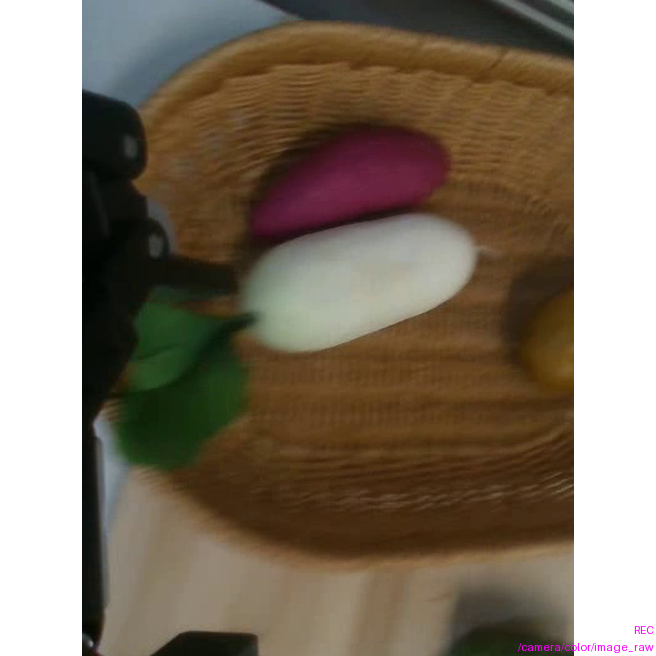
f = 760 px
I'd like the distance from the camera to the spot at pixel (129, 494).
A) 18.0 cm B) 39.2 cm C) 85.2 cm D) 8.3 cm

B

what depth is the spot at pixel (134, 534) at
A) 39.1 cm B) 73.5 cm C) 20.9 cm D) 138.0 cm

A

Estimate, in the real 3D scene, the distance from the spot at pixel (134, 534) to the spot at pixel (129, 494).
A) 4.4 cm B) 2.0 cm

B

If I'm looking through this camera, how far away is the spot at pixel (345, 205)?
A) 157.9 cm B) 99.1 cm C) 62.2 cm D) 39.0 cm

D

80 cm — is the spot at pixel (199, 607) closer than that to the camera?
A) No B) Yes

B

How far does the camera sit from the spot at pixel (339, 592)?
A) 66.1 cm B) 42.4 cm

B

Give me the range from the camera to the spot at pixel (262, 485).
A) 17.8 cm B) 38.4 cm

B

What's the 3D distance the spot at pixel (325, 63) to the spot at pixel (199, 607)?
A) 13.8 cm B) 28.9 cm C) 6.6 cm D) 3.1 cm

B

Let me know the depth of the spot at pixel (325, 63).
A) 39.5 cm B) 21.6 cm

A

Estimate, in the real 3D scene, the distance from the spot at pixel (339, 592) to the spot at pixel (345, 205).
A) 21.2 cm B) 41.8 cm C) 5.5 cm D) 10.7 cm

A

